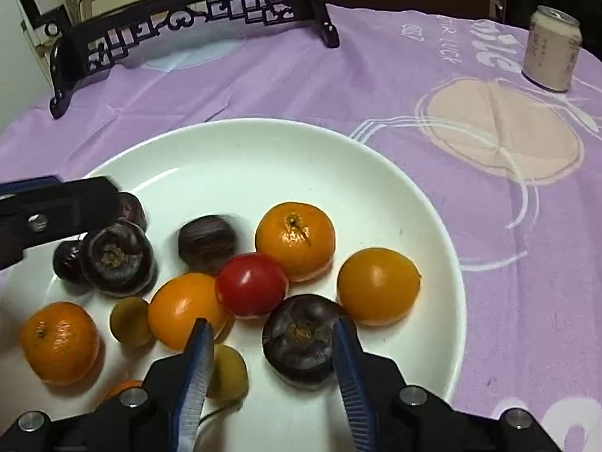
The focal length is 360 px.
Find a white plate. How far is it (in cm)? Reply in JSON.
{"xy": [281, 151], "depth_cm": 23.4}
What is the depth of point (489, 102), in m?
0.285
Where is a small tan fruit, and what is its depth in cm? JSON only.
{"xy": [228, 370], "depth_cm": 14.8}
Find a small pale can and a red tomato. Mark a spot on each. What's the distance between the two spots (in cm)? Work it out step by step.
Small pale can: at (549, 47), depth ≈ 26.8 cm
Red tomato: at (251, 284), depth ≈ 15.0 cm
Offset across the image ≈ 37.5 cm
Depth offset = 26.8 - 15.0 = 11.8 cm
Straight-line distance = sqrt(offset across the image^2 + depth offset^2) = sqrt(37.5^2 + 11.8^2) = 39.3 cm
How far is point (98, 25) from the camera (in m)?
0.389
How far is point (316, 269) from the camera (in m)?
0.171
